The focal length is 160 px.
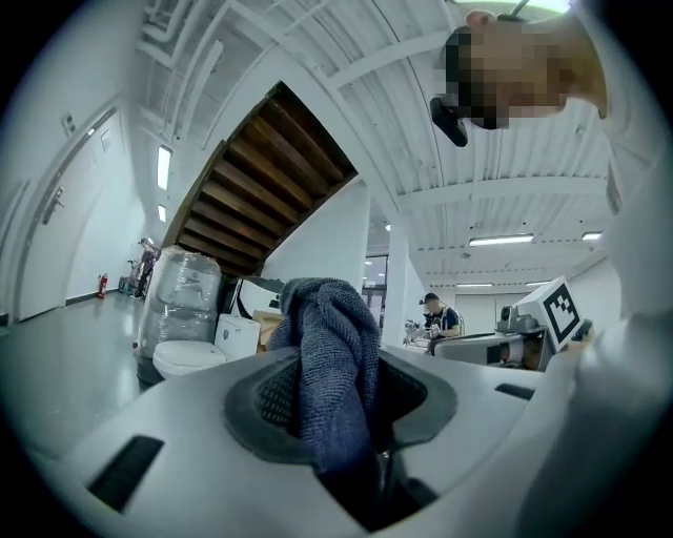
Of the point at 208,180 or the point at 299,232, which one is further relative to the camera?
the point at 299,232

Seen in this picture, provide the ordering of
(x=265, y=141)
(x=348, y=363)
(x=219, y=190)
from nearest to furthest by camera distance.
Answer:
(x=348, y=363) < (x=265, y=141) < (x=219, y=190)

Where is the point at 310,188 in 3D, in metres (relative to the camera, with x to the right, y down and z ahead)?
(-0.311, -0.943, 1.773)

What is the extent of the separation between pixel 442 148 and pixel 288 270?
7.392 ft

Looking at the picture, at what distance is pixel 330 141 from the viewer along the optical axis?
1.462 meters

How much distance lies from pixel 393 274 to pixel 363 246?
2.678 feet

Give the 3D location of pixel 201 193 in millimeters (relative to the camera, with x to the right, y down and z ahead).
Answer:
(-1473, -800, 1325)

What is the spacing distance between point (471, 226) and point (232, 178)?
138.04 inches

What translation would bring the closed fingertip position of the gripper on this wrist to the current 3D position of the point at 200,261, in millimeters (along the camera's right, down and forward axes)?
(-1069, -100, 901)

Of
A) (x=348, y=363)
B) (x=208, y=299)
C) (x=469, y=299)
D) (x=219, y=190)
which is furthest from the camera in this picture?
(x=469, y=299)

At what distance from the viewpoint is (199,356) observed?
664mm

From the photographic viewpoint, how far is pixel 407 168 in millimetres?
1624

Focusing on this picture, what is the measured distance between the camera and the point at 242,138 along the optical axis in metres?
1.128

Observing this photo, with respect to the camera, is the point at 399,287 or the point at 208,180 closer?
the point at 208,180

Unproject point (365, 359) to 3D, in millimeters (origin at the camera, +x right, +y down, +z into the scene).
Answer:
(16, 51, 79)

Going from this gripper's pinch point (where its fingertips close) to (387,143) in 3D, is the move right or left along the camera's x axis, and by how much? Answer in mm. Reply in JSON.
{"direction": "right", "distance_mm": 523}

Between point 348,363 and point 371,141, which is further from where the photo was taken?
point 371,141

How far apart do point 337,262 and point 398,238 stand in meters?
1.164

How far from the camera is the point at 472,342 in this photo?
126mm

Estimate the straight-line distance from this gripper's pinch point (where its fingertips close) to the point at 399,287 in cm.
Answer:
204.8

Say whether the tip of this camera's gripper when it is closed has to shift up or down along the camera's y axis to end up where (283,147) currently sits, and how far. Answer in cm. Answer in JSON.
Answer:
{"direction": "up", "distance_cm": 121.9}

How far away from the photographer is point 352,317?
87 mm

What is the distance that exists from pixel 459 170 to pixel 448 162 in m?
0.189

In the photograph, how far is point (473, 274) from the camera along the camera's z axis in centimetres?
373.9

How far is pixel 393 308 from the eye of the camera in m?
1.923

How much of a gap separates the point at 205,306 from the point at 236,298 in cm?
34.9

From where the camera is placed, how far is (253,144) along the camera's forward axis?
120.8 centimetres
